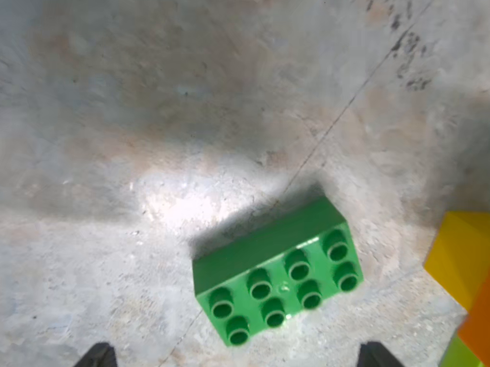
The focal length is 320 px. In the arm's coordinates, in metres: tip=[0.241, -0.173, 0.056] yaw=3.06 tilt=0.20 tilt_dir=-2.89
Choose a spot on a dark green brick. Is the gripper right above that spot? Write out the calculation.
Dark green brick: pixel (275, 274)
Where the gripper would land: (222, 283)
Gap right in the image: about 0.021 m
Gap up in the image: about 0.002 m
Image right, in the arm's axes = (cos(yaw), sin(yaw)) = (cos(3.06), sin(3.06)) = (-0.997, 0.082)
Image up, in the arm's axes = (-sin(yaw), cos(yaw)) = (-0.082, -0.997)
Move = gap right * image right + gap up * image up = 0.021 * (-0.997, 0.082) + 0.002 * (-0.082, -0.997) = (-0.021, 0.000) m
Target = tip + move = (0.241, -0.173) + (-0.021, 0.000) = (0.220, -0.173) m
Length of the move = sqrt((-0.021)^2 + 0.000^2) = 0.021 m
Lined up (within 0.02 m)? 0.021 >= 0.02, so no
